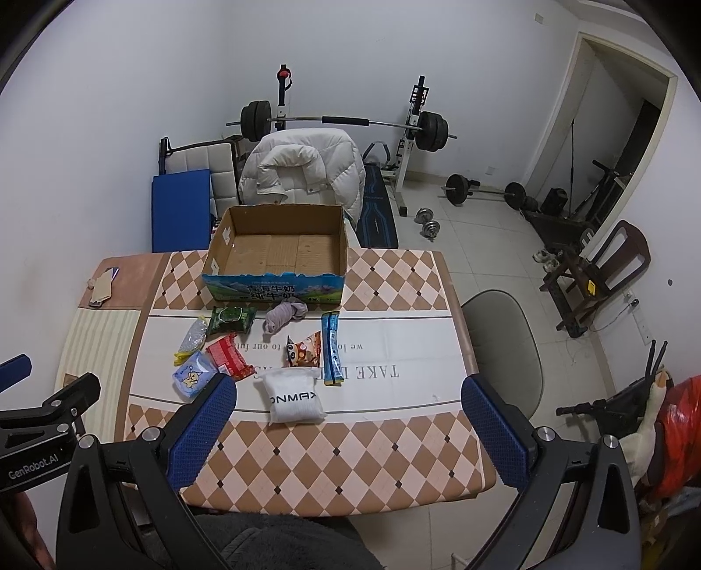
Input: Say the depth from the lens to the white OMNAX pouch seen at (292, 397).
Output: 47.3 cm.
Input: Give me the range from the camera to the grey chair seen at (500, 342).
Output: 58.1 cm.
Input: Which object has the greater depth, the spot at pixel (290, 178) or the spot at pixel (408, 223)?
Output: The spot at pixel (408, 223).
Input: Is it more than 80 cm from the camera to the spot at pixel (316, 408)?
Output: No.
